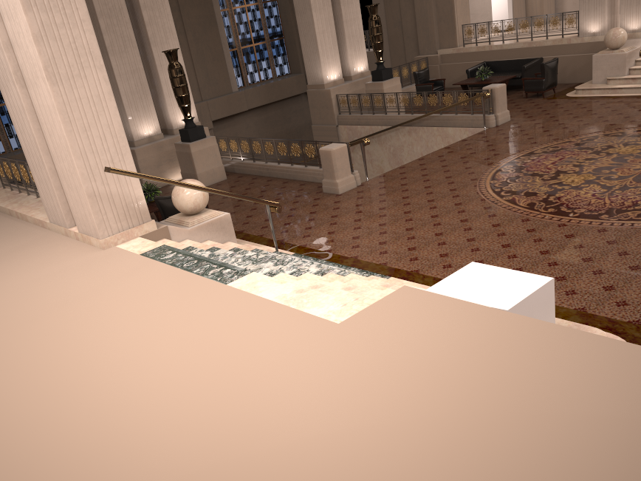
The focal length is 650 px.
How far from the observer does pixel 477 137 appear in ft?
45.9

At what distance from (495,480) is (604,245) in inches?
214

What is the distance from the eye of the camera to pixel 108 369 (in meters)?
4.92

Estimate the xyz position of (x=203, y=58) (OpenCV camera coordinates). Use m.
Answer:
(-4.03, -6.22, 23.17)

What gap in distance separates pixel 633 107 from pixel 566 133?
211 centimetres

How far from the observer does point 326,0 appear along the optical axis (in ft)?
58.5

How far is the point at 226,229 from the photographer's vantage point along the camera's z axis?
898 cm

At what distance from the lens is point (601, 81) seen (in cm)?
1619

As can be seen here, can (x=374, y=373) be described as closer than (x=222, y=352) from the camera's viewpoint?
Yes

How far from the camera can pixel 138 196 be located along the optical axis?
8.09m

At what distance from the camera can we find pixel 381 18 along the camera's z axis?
22.4 metres

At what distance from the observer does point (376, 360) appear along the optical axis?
434cm

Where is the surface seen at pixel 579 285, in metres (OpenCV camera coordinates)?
(2.76, 0.48, 6.93)

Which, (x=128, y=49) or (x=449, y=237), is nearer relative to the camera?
(x=449, y=237)

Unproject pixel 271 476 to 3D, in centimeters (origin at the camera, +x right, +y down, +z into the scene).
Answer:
(-26, 127, 339)

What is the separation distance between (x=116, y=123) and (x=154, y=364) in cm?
390

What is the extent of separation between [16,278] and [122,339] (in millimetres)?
2772

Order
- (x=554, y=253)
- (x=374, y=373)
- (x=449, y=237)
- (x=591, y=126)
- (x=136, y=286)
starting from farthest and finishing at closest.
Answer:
(x=591, y=126), (x=449, y=237), (x=554, y=253), (x=136, y=286), (x=374, y=373)

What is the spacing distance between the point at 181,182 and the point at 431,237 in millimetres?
3481

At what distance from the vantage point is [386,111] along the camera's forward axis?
55.5 ft

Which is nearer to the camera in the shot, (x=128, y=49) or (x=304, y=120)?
(x=128, y=49)

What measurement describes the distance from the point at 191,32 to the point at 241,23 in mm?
2630

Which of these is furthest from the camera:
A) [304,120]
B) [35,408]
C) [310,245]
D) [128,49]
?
[304,120]
